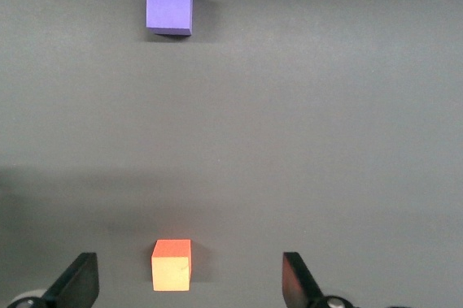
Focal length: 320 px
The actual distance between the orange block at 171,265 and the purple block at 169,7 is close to 39.5 cm.
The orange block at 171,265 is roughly 6.5 cm across.
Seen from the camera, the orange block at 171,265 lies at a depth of 51.5 cm.
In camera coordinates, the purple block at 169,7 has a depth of 43.5 cm.
